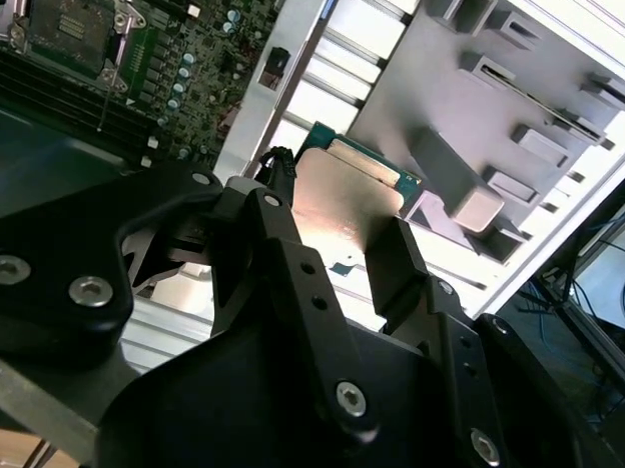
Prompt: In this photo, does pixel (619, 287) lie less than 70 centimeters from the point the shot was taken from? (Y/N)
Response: N

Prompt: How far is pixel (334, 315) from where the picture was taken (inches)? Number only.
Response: 3.2

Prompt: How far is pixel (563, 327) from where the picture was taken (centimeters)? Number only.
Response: 165.5

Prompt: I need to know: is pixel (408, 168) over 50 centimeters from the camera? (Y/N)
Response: N

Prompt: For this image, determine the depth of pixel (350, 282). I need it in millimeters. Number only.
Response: 473

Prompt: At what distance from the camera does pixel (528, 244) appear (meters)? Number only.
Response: 0.452

